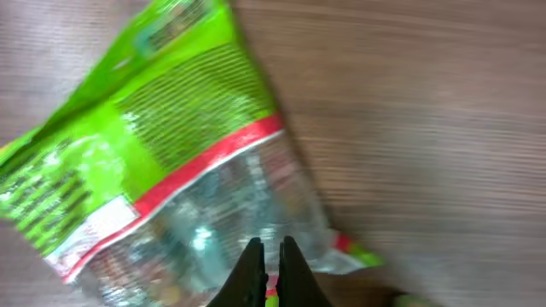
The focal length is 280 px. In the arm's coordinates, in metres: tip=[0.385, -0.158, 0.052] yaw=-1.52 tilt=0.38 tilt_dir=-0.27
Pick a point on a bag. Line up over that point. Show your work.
Bag: pixel (154, 176)
Where the gripper would land: (260, 213)
Error right in the image: about -0.050 m
Error up in the image: about 0.021 m
Image right, in the arm's axes = (cos(yaw), sin(yaw)) = (cos(-1.52), sin(-1.52)) = (0.051, -0.999)
Image up, in the arm's axes = (-sin(yaw), cos(yaw)) = (0.999, 0.051)
Move = error right * image right + error up * image up = -0.050 * (0.051, -0.999) + 0.021 * (0.999, 0.051) = (0.018, 0.051) m
Target = tip + move = (0.385, -0.158) + (0.018, 0.051) = (0.403, -0.107) m
Length of the move = sqrt(0.018^2 + 0.051^2) = 0.054 m
Lined up before the move (within 0.02 m)? 0.054 >= 0.02, so no
